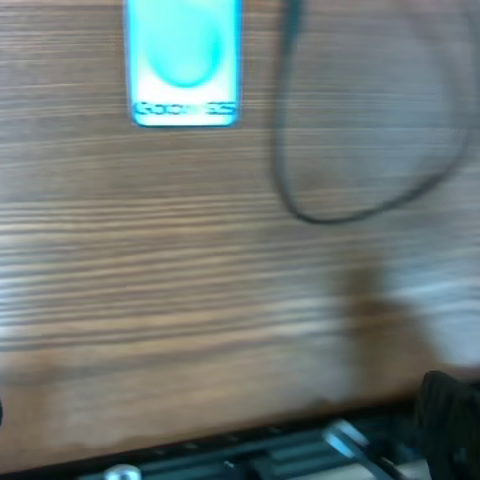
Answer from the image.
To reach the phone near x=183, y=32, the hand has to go left.
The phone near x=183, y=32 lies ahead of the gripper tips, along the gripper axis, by 22.7 cm.
